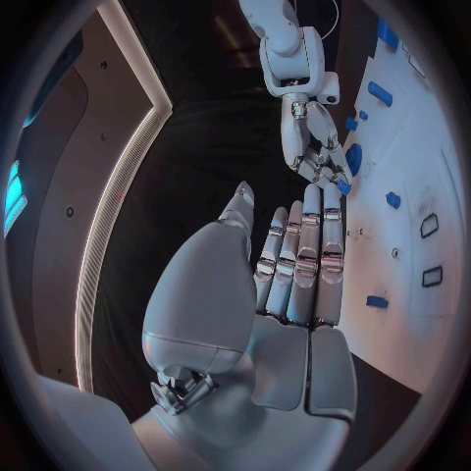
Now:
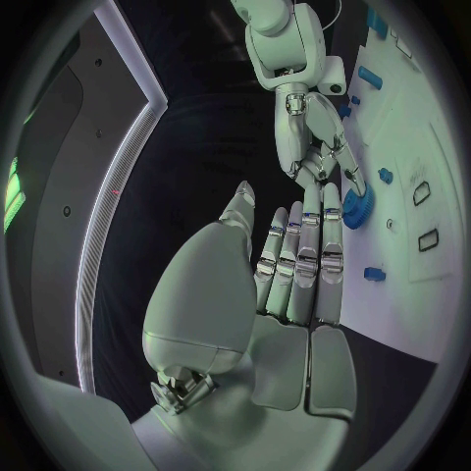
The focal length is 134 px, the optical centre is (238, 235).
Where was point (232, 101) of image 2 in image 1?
[236, 108]
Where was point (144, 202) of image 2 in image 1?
[147, 206]
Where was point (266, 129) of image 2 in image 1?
[270, 137]
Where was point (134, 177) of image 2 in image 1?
[138, 180]
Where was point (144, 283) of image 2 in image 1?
[145, 287]
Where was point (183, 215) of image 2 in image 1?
[185, 221]
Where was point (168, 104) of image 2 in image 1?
[173, 109]
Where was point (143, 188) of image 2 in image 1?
[146, 192]
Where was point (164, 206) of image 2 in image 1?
[166, 211]
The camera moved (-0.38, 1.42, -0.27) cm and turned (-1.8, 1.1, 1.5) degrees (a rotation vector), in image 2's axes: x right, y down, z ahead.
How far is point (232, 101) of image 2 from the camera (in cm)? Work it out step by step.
Same point in image 1: (236, 108)
Lens distortion: small
With the camera's turn undone = (236, 108) rotated by (1.8, -1.1, -1.5) degrees = (230, 100)
Shift in x = 230 − 232 = -2 px, too small to triangulate
Estimated depth ≈ 77.4 cm
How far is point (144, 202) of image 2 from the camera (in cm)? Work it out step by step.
Same point in image 1: (147, 206)
Lens distortion: too large to triangulate
Estimated depth ≈ 74.0 cm
